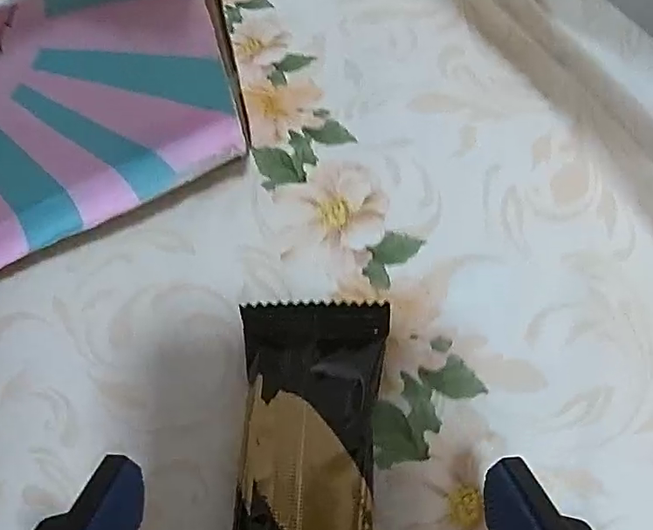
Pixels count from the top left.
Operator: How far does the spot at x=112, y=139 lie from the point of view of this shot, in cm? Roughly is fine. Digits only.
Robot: 15
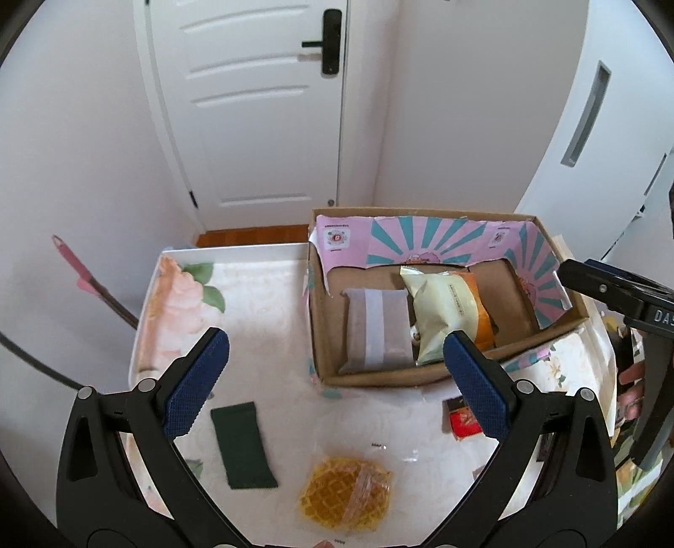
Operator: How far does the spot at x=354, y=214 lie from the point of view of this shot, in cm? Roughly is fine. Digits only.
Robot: 27
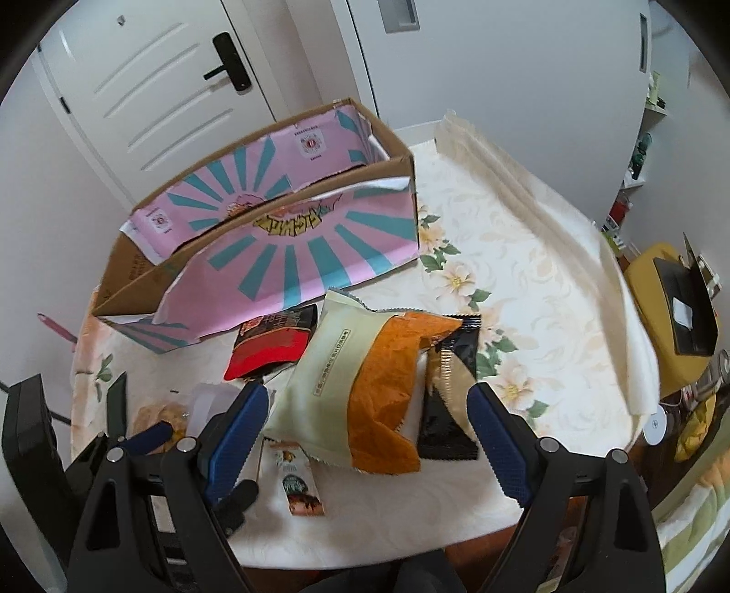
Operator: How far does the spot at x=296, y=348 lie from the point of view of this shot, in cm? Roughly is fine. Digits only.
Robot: 19
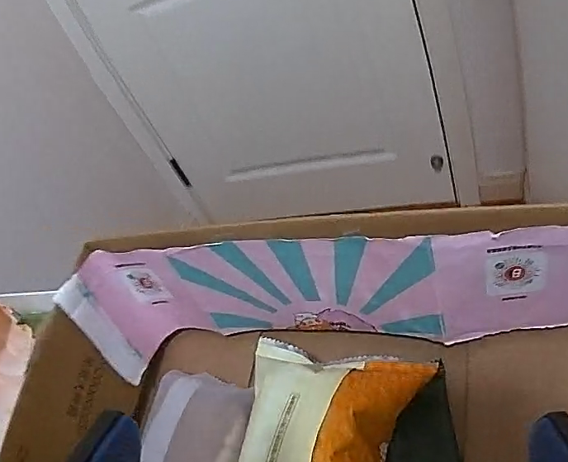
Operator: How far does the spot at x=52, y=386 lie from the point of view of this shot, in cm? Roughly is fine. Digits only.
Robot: 26
